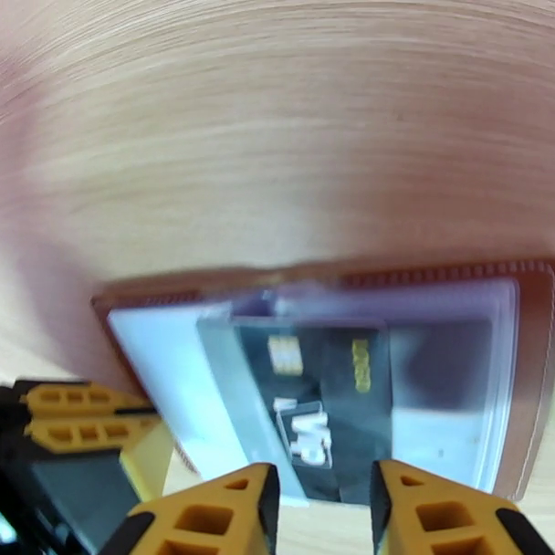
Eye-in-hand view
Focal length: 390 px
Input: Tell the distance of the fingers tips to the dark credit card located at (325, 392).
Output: 2.5 cm from the fingertips.
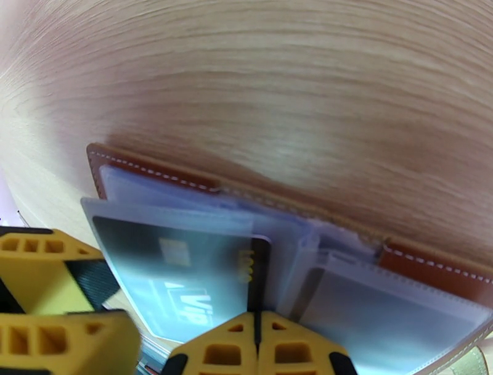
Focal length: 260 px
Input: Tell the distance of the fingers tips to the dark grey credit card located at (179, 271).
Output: 3.8 cm from the fingertips.
